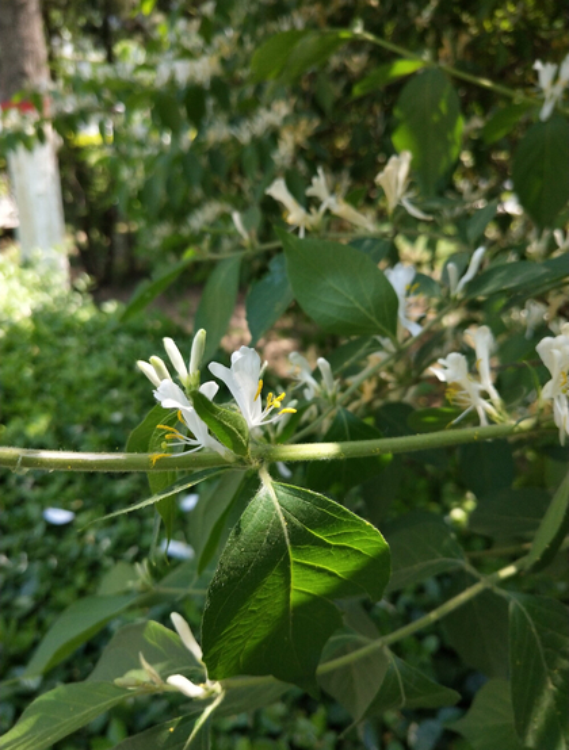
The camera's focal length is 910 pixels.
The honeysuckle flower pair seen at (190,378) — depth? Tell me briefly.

I'd estimate 231 millimeters.

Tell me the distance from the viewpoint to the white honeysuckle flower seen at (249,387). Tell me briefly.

Looks like 232 millimeters.

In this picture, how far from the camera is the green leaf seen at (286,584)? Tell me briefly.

It's 220 millimeters away.

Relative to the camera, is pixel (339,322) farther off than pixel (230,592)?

yes

